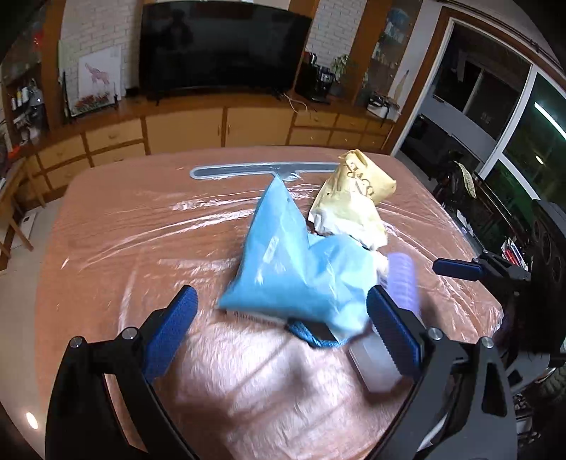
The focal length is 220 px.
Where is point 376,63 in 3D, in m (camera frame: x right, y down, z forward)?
(1.053, -1.854, 1.688)

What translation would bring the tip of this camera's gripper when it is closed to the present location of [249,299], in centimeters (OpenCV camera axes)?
(-2.0, 0.8, 0.4)

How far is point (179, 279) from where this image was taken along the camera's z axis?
17.3 centimetres

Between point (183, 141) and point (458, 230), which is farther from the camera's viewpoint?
point (183, 141)

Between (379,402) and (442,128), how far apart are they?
3959mm

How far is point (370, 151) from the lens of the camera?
2.316 m

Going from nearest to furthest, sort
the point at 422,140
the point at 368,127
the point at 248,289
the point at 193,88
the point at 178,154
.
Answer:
the point at 248,289 < the point at 178,154 < the point at 193,88 < the point at 368,127 < the point at 422,140

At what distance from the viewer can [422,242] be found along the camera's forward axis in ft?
0.930

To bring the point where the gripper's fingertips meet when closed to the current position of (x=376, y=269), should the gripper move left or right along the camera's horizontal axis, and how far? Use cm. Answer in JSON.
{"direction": "right", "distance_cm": 8.5}

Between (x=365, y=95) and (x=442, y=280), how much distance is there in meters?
2.452

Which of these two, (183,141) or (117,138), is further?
(183,141)

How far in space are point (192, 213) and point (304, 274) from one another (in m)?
0.153

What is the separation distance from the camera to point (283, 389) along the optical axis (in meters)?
0.135

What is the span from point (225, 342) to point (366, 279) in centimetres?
12.4

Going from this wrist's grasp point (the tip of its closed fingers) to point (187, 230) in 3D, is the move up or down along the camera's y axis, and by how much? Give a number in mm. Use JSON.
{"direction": "up", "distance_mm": 36}

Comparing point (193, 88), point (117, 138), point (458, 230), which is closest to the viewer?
point (458, 230)

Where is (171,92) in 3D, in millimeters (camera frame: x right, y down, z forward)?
(-779, -984, 1165)

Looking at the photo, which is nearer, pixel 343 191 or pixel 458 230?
pixel 343 191

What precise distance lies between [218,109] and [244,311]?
1476 millimetres

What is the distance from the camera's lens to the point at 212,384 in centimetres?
12.5

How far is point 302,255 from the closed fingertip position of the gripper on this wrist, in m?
0.025

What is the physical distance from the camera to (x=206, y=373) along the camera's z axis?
130 millimetres

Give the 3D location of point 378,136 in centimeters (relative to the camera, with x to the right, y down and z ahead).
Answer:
(112.6, -110.0, 217.0)

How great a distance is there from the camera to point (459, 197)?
4.283 feet

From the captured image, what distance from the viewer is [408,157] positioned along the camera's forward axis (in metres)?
2.647

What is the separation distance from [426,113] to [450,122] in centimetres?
46.9

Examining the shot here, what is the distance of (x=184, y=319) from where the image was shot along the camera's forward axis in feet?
0.302
